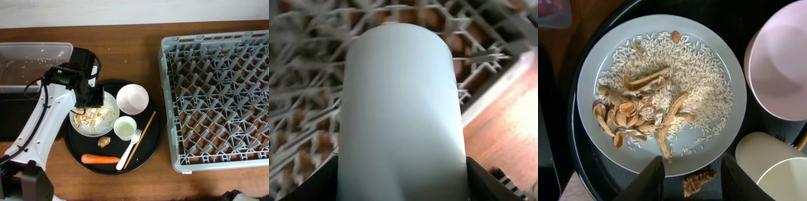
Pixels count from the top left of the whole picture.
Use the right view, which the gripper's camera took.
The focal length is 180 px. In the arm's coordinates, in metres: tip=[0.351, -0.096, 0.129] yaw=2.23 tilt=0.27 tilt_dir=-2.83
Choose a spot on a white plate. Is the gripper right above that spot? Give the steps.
White plate: pixel (708, 151)
Going straight down, the gripper lands at: (684, 109)
Offset right in the picture ≈ 0.032 m
Offset up in the picture ≈ -0.062 m
Picture right, in the arm's axes = (cos(yaw), sin(yaw)) = (cos(2.23), sin(2.23)) = (-0.612, 0.790)
Picture up, in the arm's axes = (-sin(yaw), cos(yaw)) = (-0.790, -0.612)
Move = offset right × picture right + offset up × picture up = 0.032 × (-0.612, 0.790) + (-0.062) × (-0.790, -0.612) = (0.029, 0.063) m
Target = tip + move = (0.351, -0.096) + (0.029, 0.063) = (0.380, -0.033) m
Length of the move = √(0.029² + 0.063²) = 0.069 m
Lined up (within 0.02 m)? 0.069 ≥ 0.02, so no
